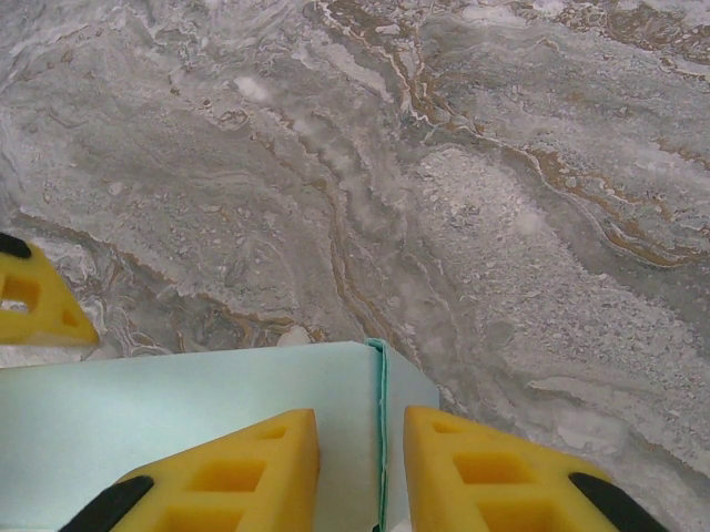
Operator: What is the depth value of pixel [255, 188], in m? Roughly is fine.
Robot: It's roughly 0.26 m from the lens.
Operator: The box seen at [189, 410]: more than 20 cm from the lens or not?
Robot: no
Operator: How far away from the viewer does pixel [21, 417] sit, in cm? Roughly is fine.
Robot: About 12 cm.
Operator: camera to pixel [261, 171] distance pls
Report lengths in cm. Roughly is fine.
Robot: 26 cm from the camera.
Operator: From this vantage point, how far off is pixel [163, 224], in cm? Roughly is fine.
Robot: About 27 cm.
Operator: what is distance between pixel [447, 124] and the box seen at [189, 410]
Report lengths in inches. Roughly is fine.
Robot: My estimate is 8 in.
